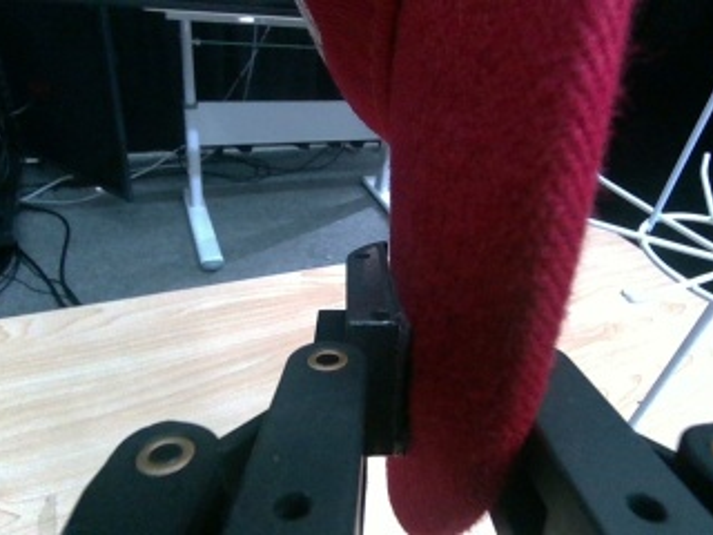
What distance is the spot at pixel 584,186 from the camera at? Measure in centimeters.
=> 5.4 centimeters from the camera.
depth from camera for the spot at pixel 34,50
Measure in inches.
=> Approximately 55.7 inches.
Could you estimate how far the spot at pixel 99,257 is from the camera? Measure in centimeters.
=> Maybe 143.3 centimeters.
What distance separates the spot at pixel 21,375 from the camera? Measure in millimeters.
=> Around 372 millimeters.
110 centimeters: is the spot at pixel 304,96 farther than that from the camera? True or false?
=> true
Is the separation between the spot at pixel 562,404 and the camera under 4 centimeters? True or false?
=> false
